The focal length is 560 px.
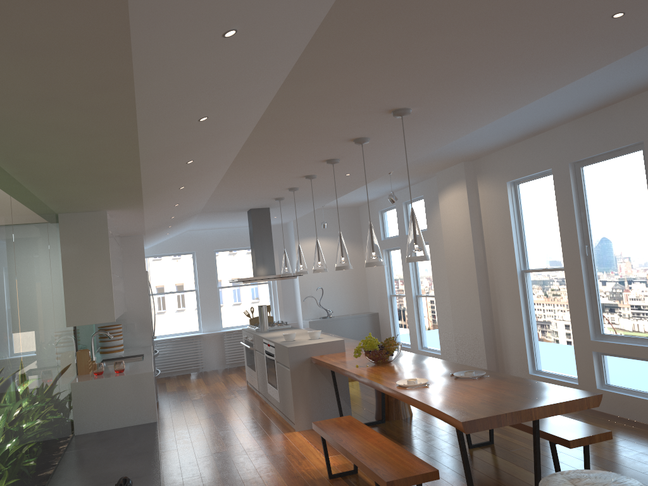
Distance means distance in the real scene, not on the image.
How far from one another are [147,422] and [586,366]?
4.07 m

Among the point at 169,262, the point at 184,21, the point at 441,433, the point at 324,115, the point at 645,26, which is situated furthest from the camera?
the point at 169,262

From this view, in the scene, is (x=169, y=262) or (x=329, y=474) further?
(x=169, y=262)

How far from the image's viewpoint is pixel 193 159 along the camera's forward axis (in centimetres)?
386

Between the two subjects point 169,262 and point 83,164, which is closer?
point 83,164

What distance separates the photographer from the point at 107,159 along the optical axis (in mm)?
3098

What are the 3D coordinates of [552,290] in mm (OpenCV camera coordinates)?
(2361, 487, 5791)

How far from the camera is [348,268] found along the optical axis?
492 cm

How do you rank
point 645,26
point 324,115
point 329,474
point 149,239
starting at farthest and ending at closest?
1. point 149,239
2. point 329,474
3. point 324,115
4. point 645,26

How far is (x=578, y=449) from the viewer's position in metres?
4.26

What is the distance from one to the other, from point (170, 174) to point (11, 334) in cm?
155

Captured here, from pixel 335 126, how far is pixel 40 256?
89.0 inches

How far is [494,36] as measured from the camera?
8.46ft

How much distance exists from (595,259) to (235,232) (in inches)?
262

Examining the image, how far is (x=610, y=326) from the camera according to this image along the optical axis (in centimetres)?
510

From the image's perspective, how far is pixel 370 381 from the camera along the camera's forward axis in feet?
13.6

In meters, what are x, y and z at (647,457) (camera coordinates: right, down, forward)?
(2.29, 1.52, 3.96)

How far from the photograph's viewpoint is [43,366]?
3.75 metres

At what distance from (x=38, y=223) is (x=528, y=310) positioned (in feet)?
16.0

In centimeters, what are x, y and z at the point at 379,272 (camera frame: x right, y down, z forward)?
(98, 52, 990)

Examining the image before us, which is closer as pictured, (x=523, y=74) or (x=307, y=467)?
(x=523, y=74)

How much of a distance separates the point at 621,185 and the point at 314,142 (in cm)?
272

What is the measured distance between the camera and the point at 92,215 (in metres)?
4.93
